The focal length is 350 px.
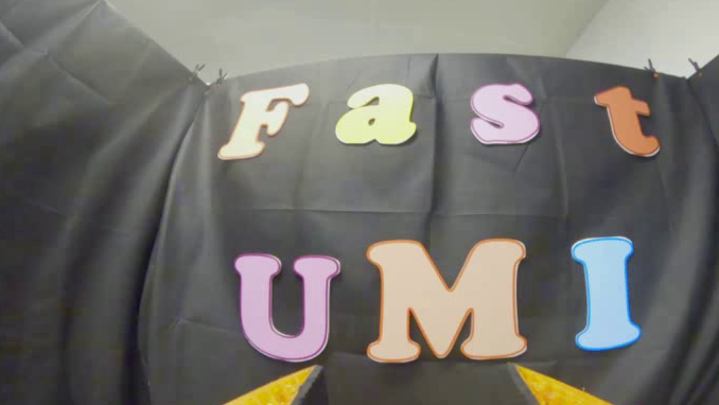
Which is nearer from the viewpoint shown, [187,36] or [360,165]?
[360,165]

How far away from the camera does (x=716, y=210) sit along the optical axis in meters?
0.483

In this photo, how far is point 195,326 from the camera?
78.2 cm

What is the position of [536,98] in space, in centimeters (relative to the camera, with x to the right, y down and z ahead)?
(43.4, -32.1, 77.2)

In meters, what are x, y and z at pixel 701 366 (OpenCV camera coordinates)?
(0.711, 0.388, 0.375)

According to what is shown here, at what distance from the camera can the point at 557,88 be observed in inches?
30.31

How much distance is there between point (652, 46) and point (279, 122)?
4.962ft

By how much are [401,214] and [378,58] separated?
0.568 metres

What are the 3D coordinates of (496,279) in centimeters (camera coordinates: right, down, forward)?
(26.4, 17.0, 62.0)

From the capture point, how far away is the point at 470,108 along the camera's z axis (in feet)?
2.623

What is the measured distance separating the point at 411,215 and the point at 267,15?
6.043 feet

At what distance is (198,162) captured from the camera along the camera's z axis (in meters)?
0.987

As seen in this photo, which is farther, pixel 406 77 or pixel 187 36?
pixel 187 36

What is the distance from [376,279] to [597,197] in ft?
1.710

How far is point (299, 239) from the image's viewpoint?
78.8cm

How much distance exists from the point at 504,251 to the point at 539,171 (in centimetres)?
23.0

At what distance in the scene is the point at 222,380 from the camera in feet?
2.329

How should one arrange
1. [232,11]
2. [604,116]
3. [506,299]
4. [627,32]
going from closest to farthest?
[506,299], [604,116], [627,32], [232,11]

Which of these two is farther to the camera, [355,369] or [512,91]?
[512,91]

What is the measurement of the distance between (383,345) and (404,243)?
0.800ft

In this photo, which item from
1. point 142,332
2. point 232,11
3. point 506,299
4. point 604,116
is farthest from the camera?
point 232,11

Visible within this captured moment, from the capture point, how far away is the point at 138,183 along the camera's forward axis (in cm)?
90.5

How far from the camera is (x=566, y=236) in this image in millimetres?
615
